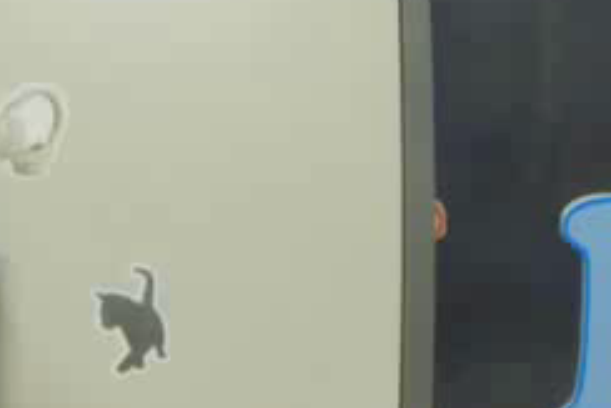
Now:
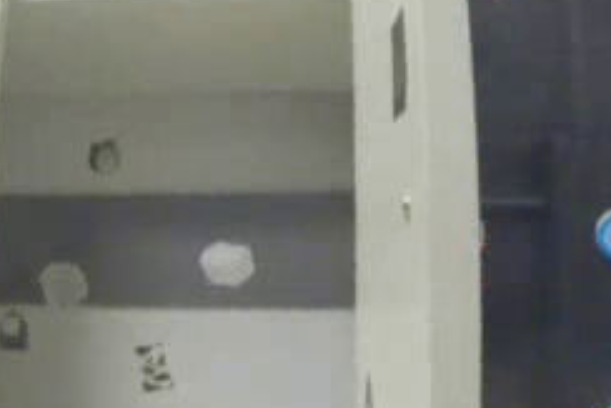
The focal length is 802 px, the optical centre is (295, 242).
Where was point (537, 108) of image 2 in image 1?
[499, 90]
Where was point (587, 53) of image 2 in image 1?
[553, 35]
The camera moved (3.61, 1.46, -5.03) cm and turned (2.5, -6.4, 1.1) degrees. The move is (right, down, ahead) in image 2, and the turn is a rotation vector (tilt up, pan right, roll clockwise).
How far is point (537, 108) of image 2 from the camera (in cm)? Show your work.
In image 1: (499, 90)
Lens distortion: too large to triangulate
Depth: about 81.8 cm
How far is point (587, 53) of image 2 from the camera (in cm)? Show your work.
In image 1: (553, 35)
Lens distortion: too large to triangulate
Depth: about 81.3 cm
